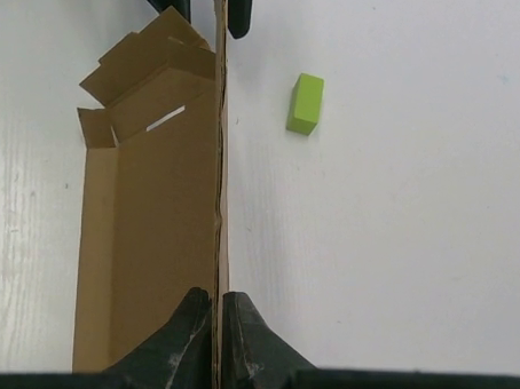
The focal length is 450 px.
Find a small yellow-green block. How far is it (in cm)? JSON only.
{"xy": [305, 106], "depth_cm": 42.2}
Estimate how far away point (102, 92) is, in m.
0.374
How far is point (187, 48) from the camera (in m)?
0.317
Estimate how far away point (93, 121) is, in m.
0.392
